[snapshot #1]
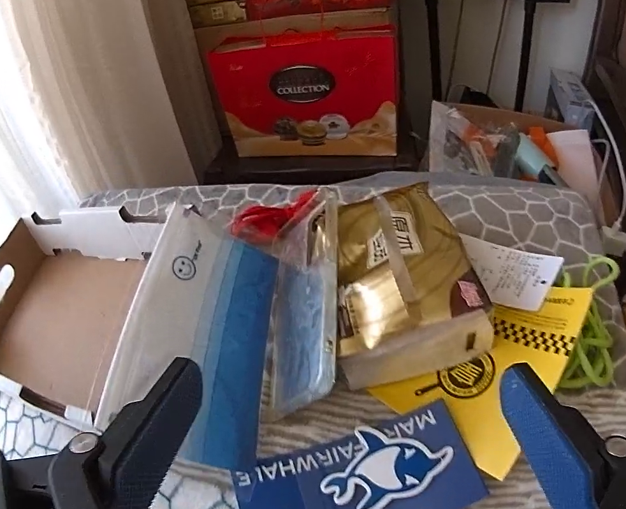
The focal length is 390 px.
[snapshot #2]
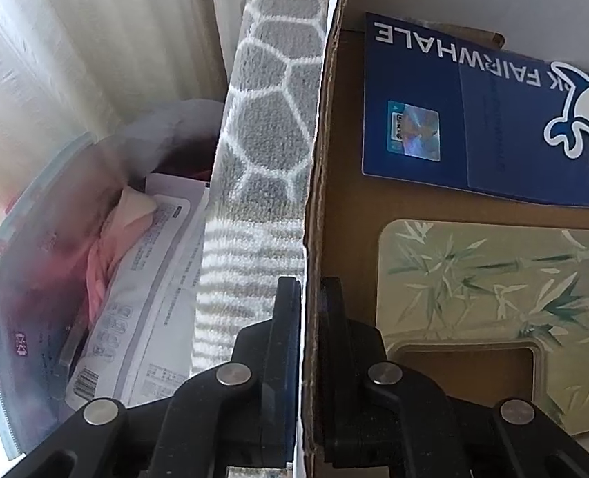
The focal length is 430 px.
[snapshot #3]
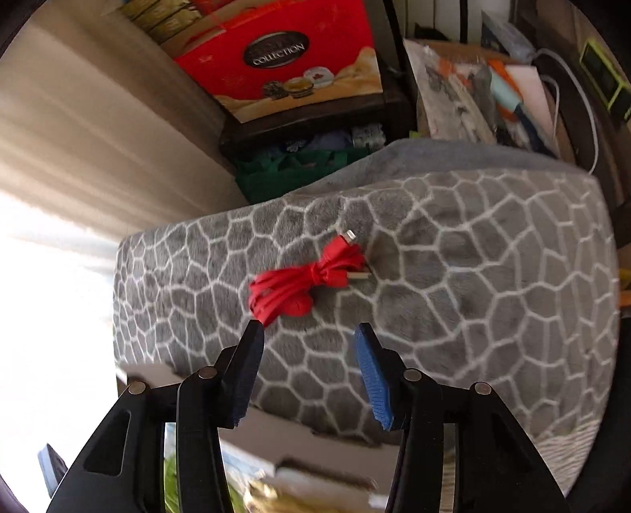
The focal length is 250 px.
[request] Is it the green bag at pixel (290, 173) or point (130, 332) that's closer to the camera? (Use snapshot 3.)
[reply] point (130, 332)
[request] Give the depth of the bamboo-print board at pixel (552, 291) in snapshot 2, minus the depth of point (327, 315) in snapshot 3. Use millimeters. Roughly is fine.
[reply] -37
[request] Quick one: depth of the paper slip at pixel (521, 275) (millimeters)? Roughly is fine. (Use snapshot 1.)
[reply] 248
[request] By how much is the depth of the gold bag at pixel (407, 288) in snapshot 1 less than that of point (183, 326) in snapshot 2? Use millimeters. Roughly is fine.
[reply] 189
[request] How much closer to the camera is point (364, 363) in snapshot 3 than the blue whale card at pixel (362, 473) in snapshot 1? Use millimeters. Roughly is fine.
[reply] 102
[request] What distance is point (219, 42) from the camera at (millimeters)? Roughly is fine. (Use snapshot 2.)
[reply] 356
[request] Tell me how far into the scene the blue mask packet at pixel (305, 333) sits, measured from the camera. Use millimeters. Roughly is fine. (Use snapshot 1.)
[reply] 239
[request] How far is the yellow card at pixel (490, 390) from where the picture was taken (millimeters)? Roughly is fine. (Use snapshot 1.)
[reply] 211
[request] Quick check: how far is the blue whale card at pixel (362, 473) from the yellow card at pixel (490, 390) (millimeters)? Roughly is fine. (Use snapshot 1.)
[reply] 92
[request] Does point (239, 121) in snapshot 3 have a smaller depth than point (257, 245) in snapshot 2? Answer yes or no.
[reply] no
